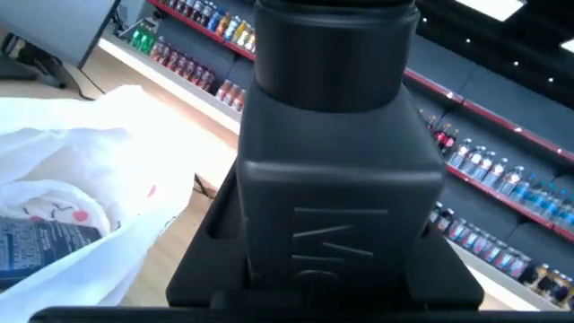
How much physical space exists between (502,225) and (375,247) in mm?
2350

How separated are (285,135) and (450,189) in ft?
7.366

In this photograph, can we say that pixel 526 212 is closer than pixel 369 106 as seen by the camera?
No

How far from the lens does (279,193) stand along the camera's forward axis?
0.053 metres

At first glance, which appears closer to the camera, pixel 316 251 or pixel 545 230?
pixel 316 251

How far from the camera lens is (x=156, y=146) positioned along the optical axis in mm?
295

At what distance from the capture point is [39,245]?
0.880ft

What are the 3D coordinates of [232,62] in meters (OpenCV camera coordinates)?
(-0.420, -0.780, 2.255)

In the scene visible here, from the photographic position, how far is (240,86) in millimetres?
2255

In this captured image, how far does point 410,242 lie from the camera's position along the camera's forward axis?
62 mm

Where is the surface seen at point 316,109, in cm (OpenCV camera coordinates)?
(0.6, -1.1, 6.1)

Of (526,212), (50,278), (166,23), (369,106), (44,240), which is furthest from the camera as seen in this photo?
(166,23)

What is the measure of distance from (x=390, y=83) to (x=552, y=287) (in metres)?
2.317

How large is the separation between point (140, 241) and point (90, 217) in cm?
14.4

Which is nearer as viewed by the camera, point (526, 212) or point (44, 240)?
point (44, 240)

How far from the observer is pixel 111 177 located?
13.74 inches

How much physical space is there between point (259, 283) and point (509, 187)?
2.109 meters

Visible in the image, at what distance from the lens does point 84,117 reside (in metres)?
0.336

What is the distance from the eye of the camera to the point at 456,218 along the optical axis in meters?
1.814

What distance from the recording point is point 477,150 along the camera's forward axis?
5.829 feet

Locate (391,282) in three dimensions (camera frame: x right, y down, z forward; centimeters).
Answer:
(2.5, 2.8, 7.1)

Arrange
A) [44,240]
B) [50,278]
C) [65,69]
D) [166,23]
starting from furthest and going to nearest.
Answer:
[166,23]
[65,69]
[44,240]
[50,278]

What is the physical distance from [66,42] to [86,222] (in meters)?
0.448
